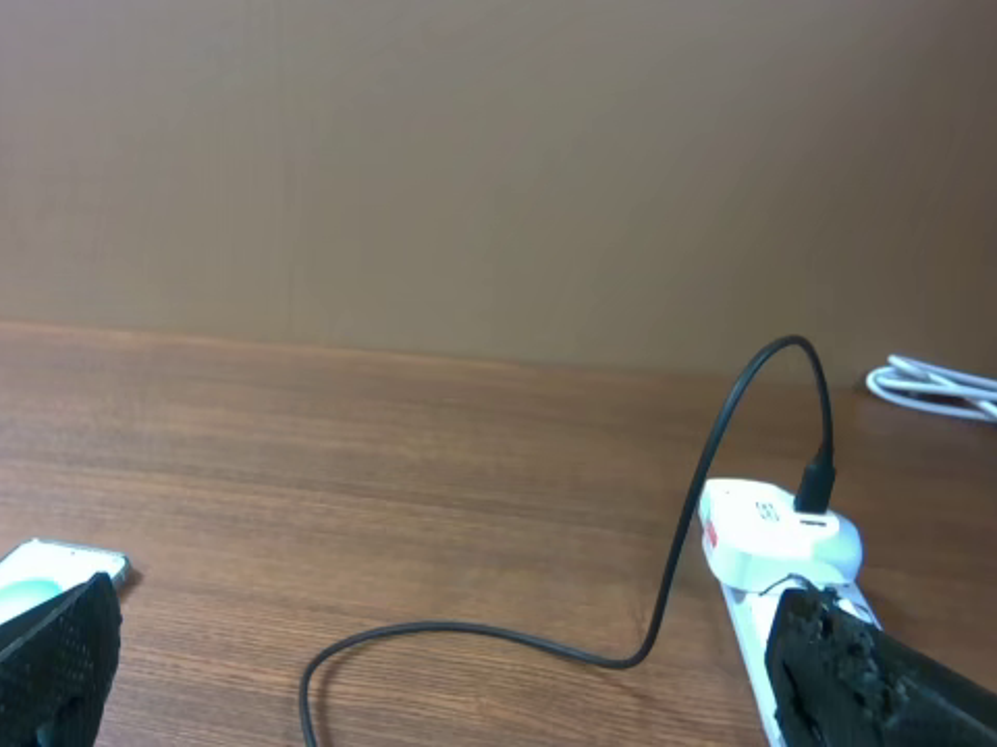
If I poke the white adapter near (773, 548) on its right side, will it slide toward the centre of the photo? yes
Answer false or true: in the wrist camera view, the gripper is to the right of the white adapter near (773, 548). false
